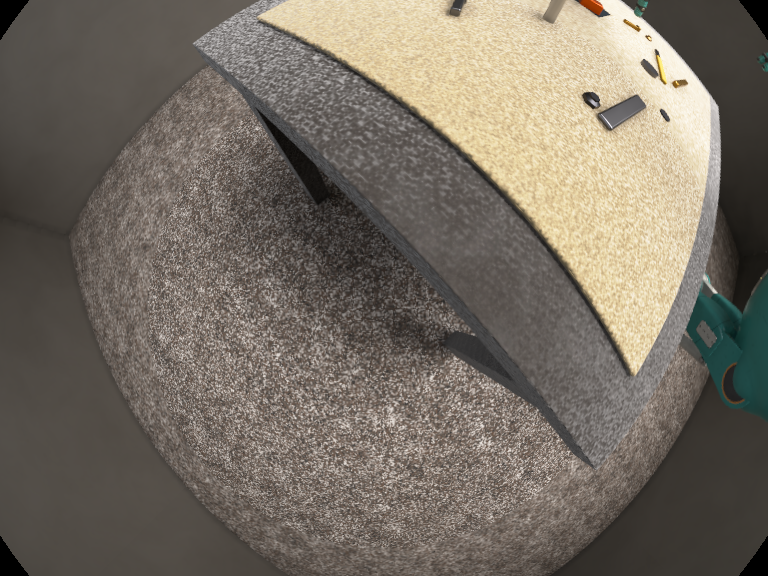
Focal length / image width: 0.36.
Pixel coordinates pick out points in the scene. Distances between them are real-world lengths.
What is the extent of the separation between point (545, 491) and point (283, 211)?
1596 millimetres

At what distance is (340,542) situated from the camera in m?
0.819

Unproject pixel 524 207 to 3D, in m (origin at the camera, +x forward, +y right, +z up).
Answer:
(0.200, 0.116, 0.066)

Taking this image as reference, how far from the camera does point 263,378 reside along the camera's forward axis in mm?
883

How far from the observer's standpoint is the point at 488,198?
0.685ft

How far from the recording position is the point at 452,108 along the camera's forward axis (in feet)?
0.683

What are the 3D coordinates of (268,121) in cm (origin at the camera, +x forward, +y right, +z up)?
(45.1, -23.2, 33.5)

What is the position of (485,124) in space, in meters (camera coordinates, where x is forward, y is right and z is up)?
(0.207, 0.092, 0.147)

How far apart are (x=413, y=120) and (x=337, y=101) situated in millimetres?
76

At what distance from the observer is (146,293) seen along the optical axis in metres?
0.911

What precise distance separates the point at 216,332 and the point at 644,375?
3.794 feet

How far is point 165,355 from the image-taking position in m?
0.889

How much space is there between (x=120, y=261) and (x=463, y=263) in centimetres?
156.1

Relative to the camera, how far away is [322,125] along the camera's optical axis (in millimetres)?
216

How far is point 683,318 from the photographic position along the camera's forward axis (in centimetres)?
19.8

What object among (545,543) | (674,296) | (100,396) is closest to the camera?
(674,296)

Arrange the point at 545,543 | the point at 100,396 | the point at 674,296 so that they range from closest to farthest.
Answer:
the point at 674,296 → the point at 100,396 → the point at 545,543

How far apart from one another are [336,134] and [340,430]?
916 millimetres

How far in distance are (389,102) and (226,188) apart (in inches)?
39.25

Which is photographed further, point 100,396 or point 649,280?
point 100,396

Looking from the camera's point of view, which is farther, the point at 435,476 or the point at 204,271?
the point at 204,271

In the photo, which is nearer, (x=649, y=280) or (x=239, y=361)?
(x=649, y=280)

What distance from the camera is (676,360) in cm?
86.3
